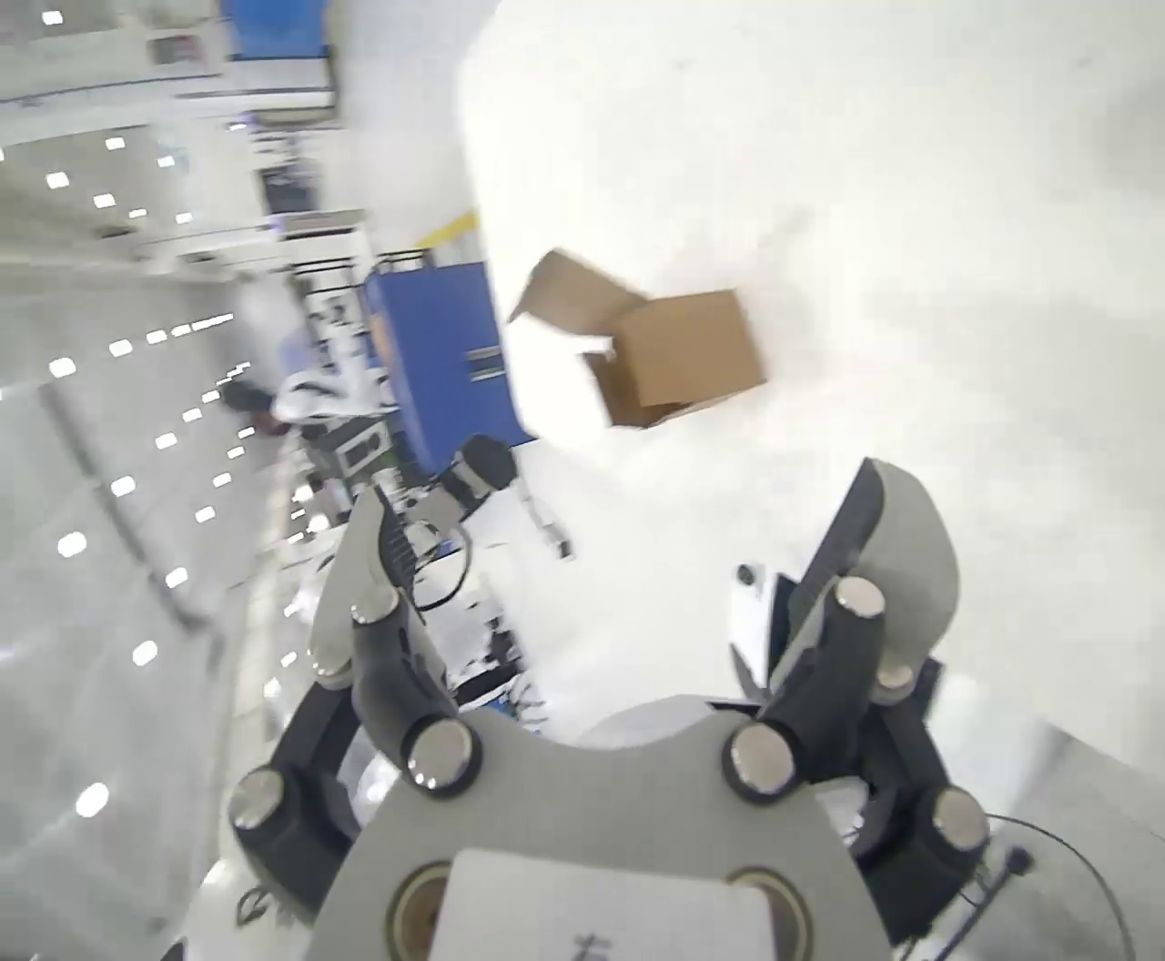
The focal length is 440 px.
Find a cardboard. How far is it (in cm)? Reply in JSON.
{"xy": [677, 355], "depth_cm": 32.4}
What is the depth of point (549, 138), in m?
0.503
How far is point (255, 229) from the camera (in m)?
4.642
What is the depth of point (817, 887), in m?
0.045
